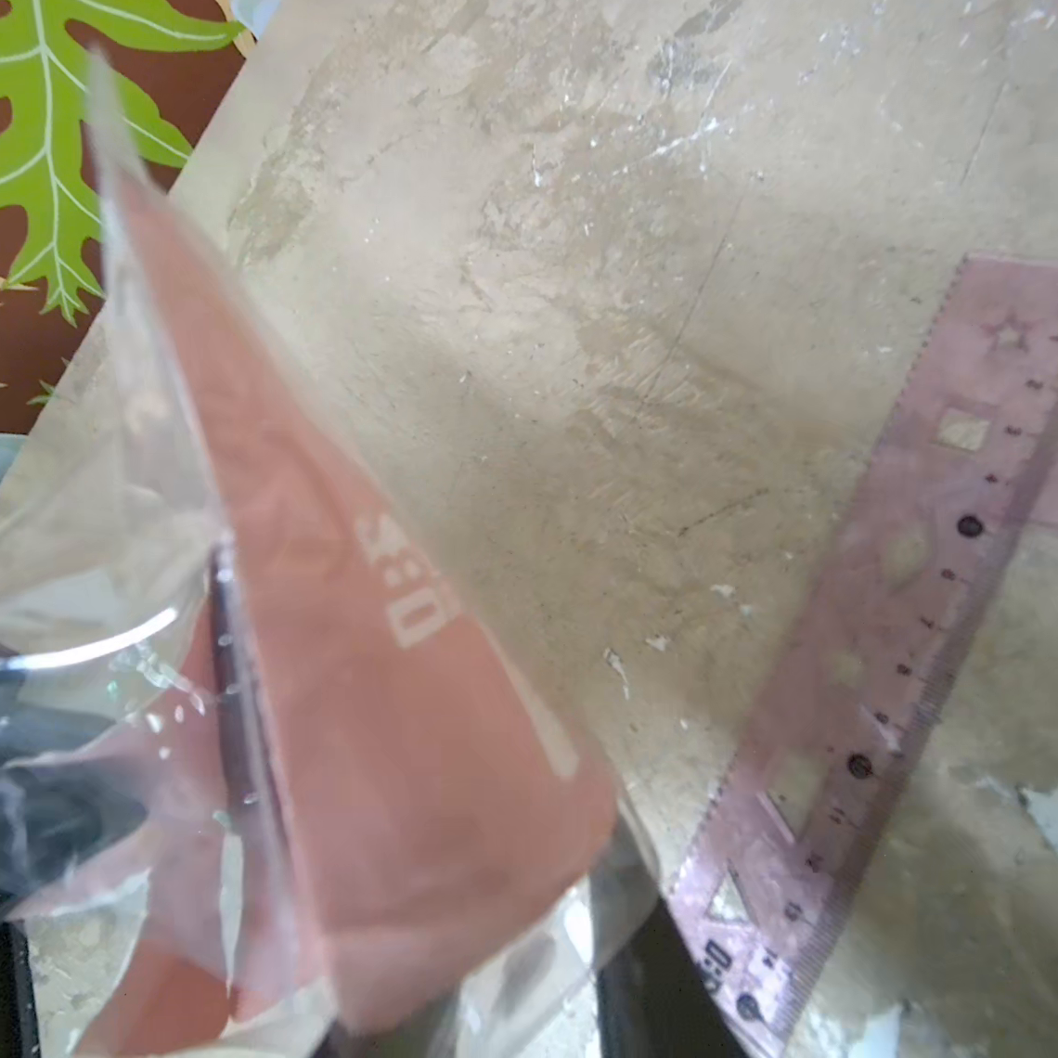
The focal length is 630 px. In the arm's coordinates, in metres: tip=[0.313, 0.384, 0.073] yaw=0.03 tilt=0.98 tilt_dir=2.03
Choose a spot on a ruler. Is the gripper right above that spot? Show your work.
Ruler: at (848, 703)
Going straight down, the gripper lands at: (666, 832)
Gap right in the image ≈ 0.042 m
Gap up in the image ≈ 0.024 m
Image right, in the arm's axes = (cos(yaw), sin(yaw)) = (cos(0.03), sin(0.03)) = (1.000, 0.030)
Image up, in the arm's axes = (-sin(yaw), cos(yaw)) = (-0.030, 1.000)
Move = gap right × image right + gap up × image up = 0.042 × (1.000, 0.030) + 0.024 × (-0.030, 1.000) = (0.041, 0.025) m
New position = tip + move = (0.313, 0.384) + (0.041, 0.025) = (0.354, 0.409) m
Distance to move = √(0.041² + 0.025²) = 0.048 m
Lined up (within 0.02 m)? 0.048 ≥ 0.02, so no
